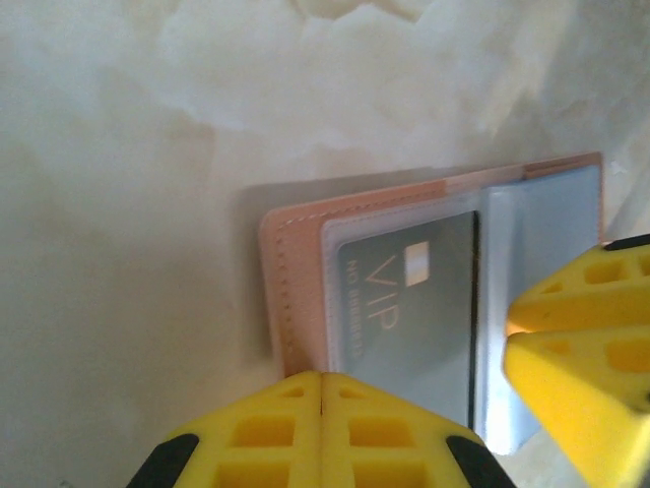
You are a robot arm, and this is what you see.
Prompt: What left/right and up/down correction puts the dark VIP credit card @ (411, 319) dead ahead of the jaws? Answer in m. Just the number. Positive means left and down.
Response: -0.025, -0.005

